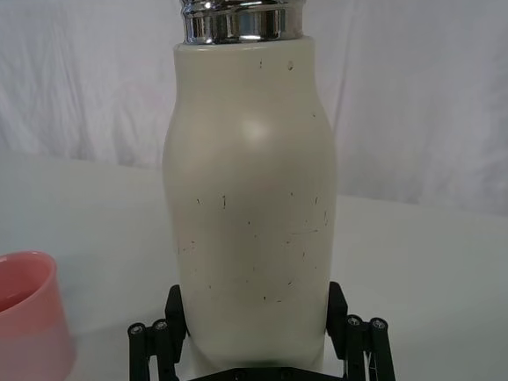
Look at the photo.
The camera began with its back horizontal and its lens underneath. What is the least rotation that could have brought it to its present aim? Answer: 65 deg
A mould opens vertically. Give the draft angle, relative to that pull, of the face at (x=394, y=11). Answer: 2 deg
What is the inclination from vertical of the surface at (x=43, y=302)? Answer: 8 deg
